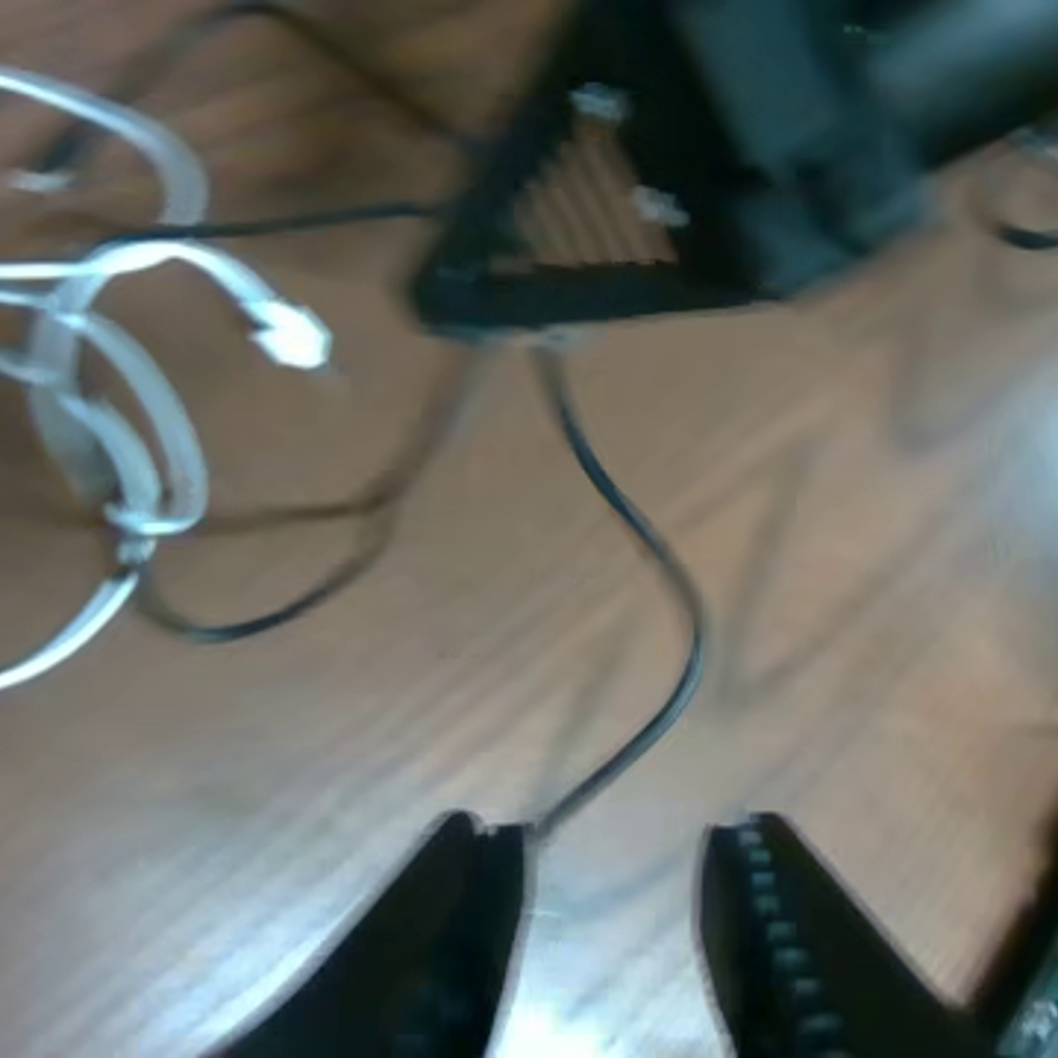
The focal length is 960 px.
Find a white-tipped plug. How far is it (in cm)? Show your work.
Location: (292, 333)
Edges: (258, 326), (329, 344)
Apparent span = √((329 - 258)² + (344 - 326)²) = 73 px
True span ≈ 2.1 cm
Depth = focal length × true span / apparent span = 960 × 2.1 / 73 = 27.6 cm
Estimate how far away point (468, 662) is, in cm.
29.9
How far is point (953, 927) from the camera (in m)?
0.365
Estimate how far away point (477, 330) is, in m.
0.207
